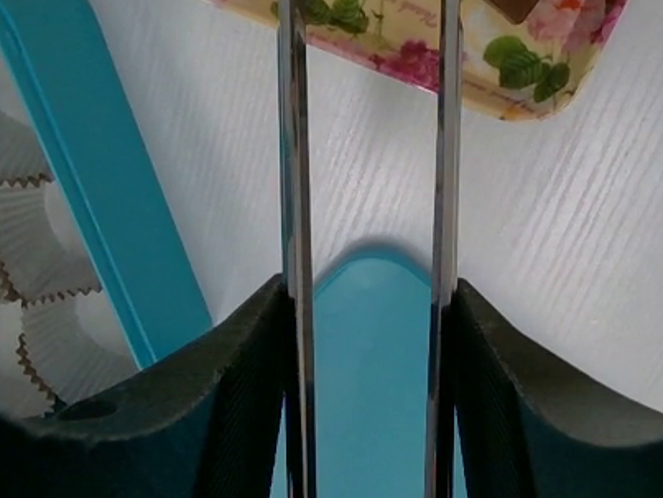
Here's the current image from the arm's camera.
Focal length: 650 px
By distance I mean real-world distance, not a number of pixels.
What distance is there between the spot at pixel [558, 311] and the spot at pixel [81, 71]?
21.6 cm.
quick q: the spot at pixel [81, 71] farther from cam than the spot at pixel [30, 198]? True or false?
False.
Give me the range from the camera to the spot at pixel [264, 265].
29.2 cm.
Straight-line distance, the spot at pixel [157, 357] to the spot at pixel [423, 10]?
16.8 cm.
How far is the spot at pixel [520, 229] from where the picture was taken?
26.3 cm.
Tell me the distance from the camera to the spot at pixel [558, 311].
27.5 cm.
